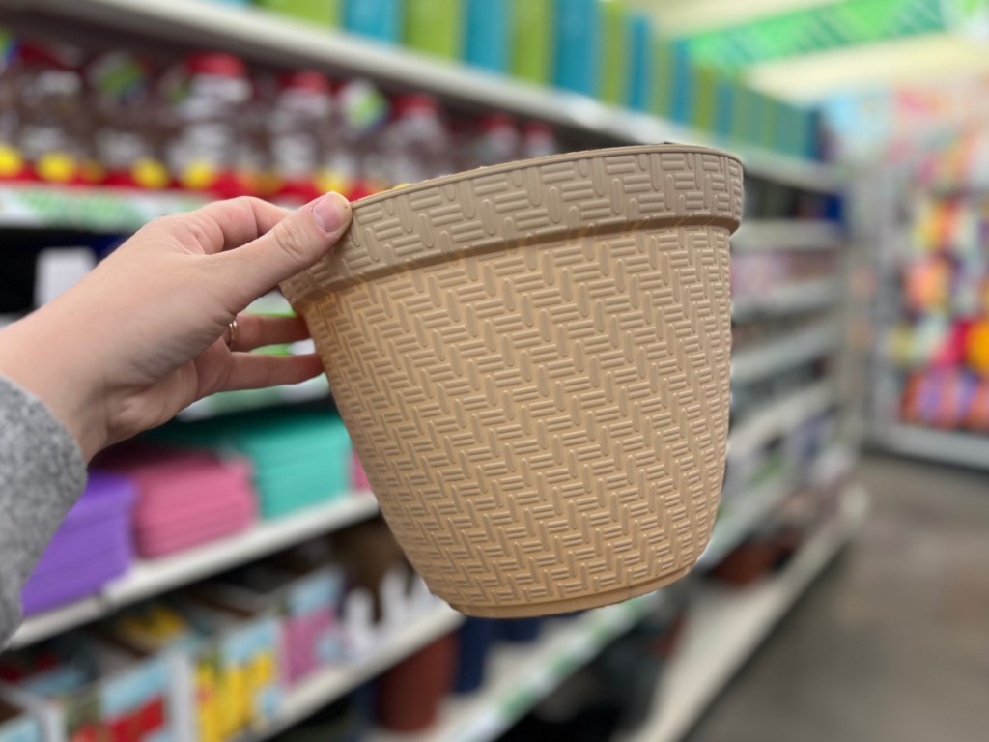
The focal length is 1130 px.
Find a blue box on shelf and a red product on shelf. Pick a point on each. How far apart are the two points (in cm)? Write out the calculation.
Blue box on shelf: pixel (640, 63), depth ≈ 233.9 cm
Red product on shelf: pixel (208, 124), depth ≈ 155.0 cm
Difference in the image plane ≈ 75.8 cm
Depth difference = 233.9 − 155.0 = 78.9 cm
Straight-line distance = √(difference in the image plane² + depth difference²) = √(75.8² + 78.9²) = 109.4 cm
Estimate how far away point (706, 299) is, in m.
0.946
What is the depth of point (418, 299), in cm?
90.4
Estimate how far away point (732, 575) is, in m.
3.194
